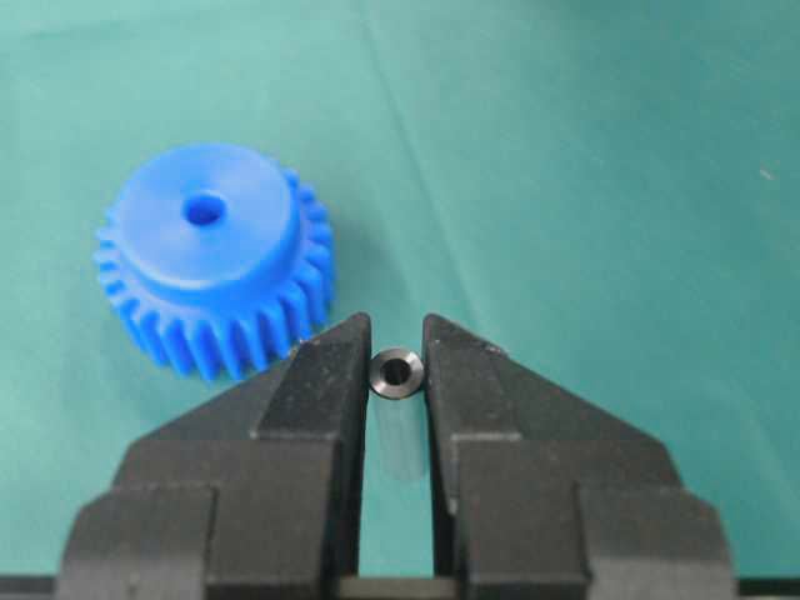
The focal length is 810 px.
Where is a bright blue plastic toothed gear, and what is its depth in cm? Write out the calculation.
Pixel: (215, 255)
Edge pixels: (121, 317), (315, 199)
Size in the image = sqrt((315 - 121)**2 + (317 - 199)**2) = 227 px
Physical size ~ 7.8 cm
Distance from the camera = focal length * physical size / size in the image = 810 * 7.8 / 227 = 27.8 cm
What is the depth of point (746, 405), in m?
0.278
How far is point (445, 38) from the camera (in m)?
0.378
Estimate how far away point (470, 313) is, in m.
0.297
